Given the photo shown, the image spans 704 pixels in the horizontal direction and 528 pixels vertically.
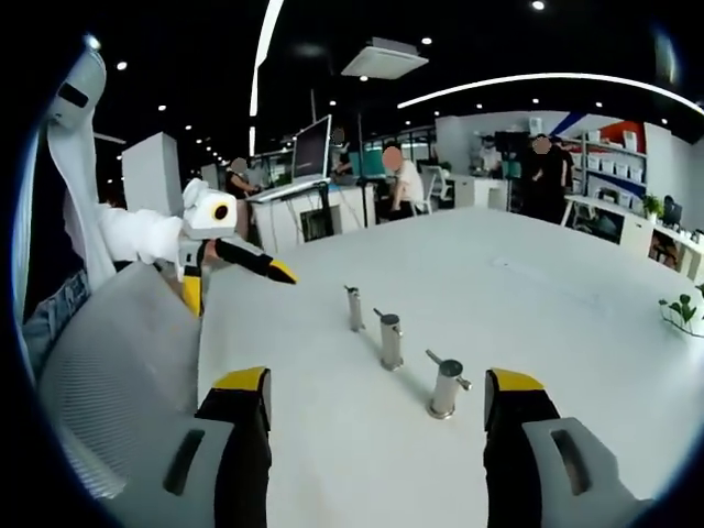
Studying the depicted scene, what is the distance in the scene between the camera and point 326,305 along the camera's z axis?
37.5cm

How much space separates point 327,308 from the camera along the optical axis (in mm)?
365

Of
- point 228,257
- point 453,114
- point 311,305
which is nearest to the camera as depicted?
point 228,257

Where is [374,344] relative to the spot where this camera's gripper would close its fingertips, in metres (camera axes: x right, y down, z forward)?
(0.008, 0.032, 0.156)

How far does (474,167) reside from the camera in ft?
14.95

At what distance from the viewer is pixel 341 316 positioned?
0.34 meters

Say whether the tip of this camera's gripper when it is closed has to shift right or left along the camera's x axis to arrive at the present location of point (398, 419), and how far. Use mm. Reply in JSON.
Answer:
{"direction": "right", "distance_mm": 27}

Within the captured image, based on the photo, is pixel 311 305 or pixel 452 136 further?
pixel 452 136

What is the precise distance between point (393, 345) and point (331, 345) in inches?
3.68

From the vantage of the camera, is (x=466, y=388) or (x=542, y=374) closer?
(x=466, y=388)

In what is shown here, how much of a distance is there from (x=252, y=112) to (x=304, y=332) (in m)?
4.88

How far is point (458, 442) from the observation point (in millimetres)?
147

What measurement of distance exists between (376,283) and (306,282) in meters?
0.14

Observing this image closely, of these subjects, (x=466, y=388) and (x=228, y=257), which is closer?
(x=466, y=388)

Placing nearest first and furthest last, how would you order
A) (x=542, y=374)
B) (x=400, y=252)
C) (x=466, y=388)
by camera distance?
(x=466, y=388), (x=542, y=374), (x=400, y=252)

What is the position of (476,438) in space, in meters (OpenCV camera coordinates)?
(0.097, 0.146, 0.146)

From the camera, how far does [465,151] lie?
4656mm

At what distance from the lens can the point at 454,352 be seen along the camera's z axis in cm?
25.0

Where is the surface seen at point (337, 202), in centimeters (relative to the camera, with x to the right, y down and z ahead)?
(-26.8, -63.4, 216.4)

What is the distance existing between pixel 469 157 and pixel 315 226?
4.18 m

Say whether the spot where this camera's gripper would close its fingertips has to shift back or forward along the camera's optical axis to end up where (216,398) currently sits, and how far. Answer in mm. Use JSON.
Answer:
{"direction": "back", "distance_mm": 59}

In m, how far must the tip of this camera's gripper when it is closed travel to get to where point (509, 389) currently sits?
0.08

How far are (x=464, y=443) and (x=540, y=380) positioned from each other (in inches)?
4.59

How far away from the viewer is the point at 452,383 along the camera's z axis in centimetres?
15.2

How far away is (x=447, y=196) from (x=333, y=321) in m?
3.62

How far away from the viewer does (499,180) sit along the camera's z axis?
3.23 metres

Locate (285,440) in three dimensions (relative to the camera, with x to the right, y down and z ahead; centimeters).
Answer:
(-7.3, 15.6, 16.2)
